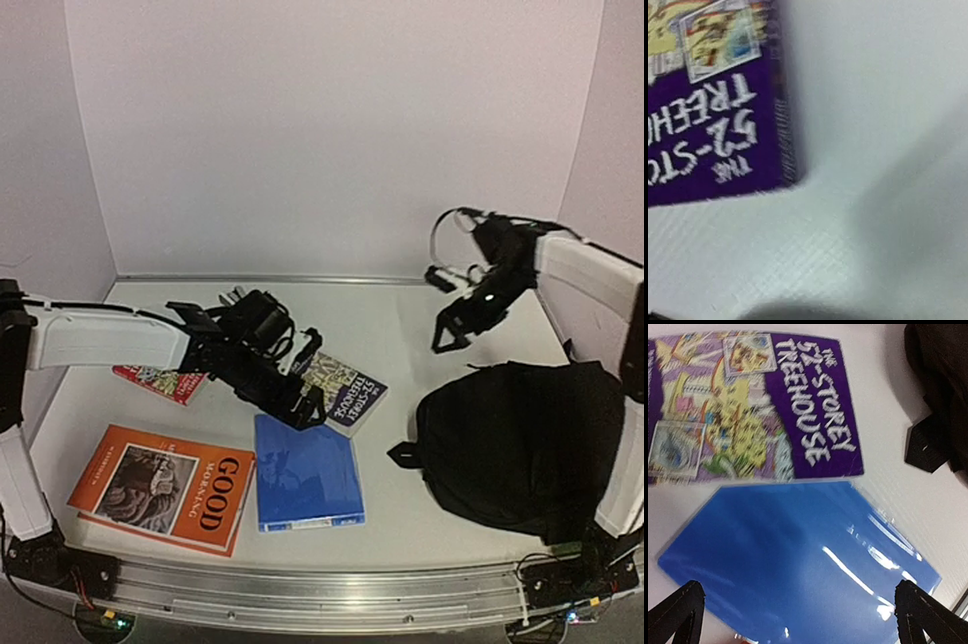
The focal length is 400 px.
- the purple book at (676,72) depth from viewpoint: 20.2 cm.
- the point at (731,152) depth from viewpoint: 19.3 cm.
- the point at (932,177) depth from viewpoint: 18.5 cm.
